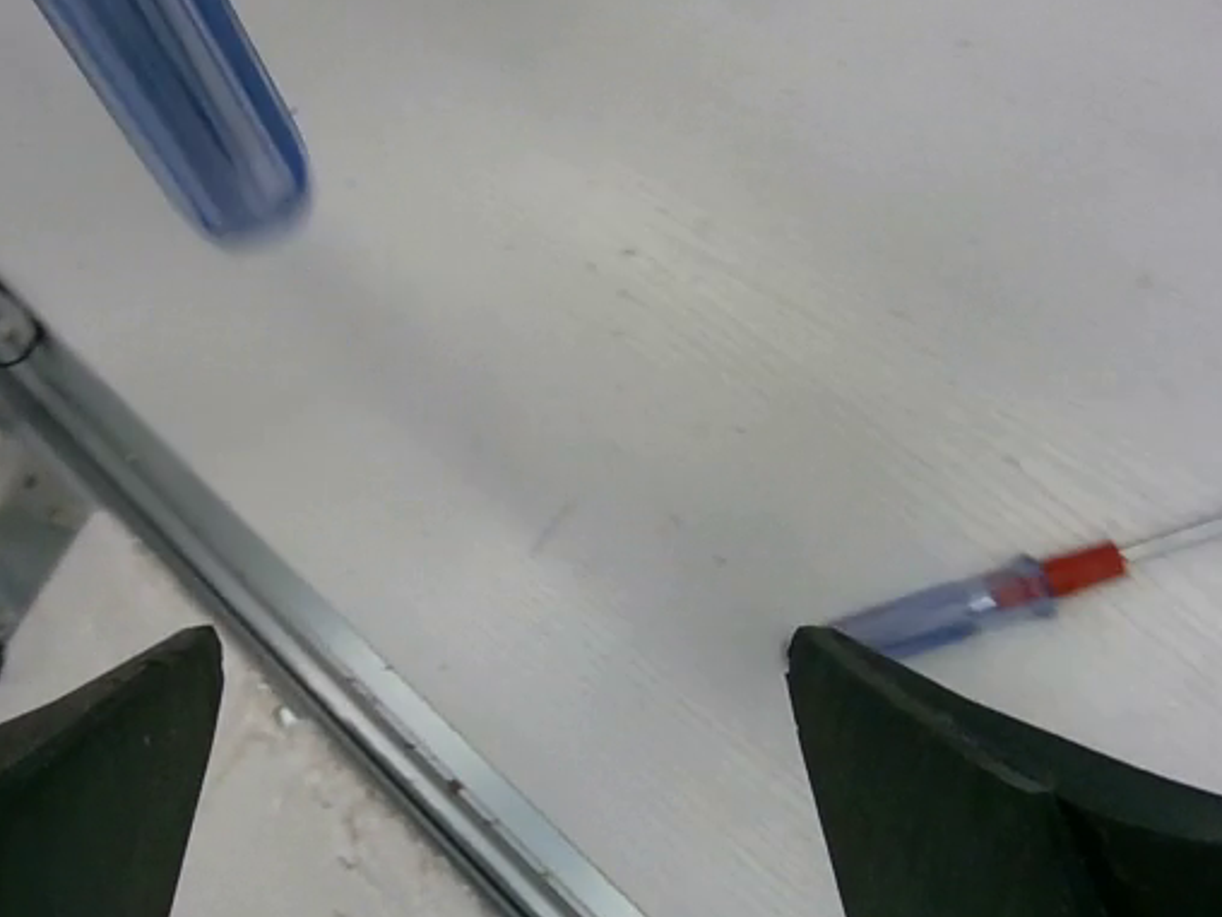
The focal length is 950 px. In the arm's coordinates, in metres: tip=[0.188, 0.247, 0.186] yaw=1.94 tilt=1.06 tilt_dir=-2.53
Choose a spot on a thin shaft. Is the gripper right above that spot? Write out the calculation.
Thin shaft: pixel (1187, 535)
Where the gripper would land: (731, 658)
Gap right in the picture: about 0.138 m
Gap up in the picture: about 0.035 m
Picture right, in the arm's axes = (cos(yaw), sin(yaw)) = (cos(1.94), sin(1.94)) = (-0.361, 0.933)
Picture up, in the arm's axes = (-sin(yaw), cos(yaw)) = (-0.933, -0.361)
Move = gap right * picture right + gap up * picture up = 0.138 * (-0.361, 0.933) + 0.035 * (-0.933, -0.361) = (-0.082, 0.116) m
New position = tip + move = (0.188, 0.247) + (-0.082, 0.116) = (0.106, 0.363) m
Distance to move = sqrt((-0.082)^2 + 0.116^2) = 0.142 m
Lined up (within 0.02 m)? 0.142 >= 0.02, so no
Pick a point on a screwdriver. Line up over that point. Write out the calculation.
Screwdriver: pixel (941, 614)
Where the gripper would land: (731, 658)
Gap right in the picture: about 0.068 m
Gap up in the picture: about 0.013 m
Picture right, in the arm's axes = (cos(yaw), sin(yaw)) = (cos(1.94), sin(1.94)) = (-0.361, 0.933)
Picture up, in the arm's axes = (-sin(yaw), cos(yaw)) = (-0.933, -0.361)
Move = gap right * picture right + gap up * picture up = 0.068 * (-0.361, 0.933) + 0.013 * (-0.933, -0.361) = (-0.037, 0.059) m
New position = tip + move = (0.188, 0.247) + (-0.037, 0.059) = (0.151, 0.306) m
Distance to move = sqrt((-0.037)^2 + 0.059^2) = 0.070 m
Lined up before the move (within 0.02 m)? 0.070 >= 0.02, so no
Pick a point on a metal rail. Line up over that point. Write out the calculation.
Metal rail: pixel (561, 903)
Where the gripper would land: (731, 658)
Gap right in the picture: about -0.066 m
Gap up in the picture: about -0.087 m
Picture right, in the arm's axes = (cos(yaw), sin(yaw)) = (cos(1.94), sin(1.94)) = (-0.361, 0.933)
Picture up, in the arm's axes = (-sin(yaw), cos(yaw)) = (-0.933, -0.361)
Move = gap right * picture right + gap up * picture up = -0.066 * (-0.361, 0.933) + (-0.087) * (-0.933, -0.361) = (0.105, -0.030) m
New position = tip + move = (0.188, 0.247) + (0.105, -0.030) = (0.293, 0.217) m
Distance to move = sqrt(0.105^2 + (-0.030)^2) = 0.109 m
Lined up before the move (within 0.02 m)? 0.109 >= 0.02, so no
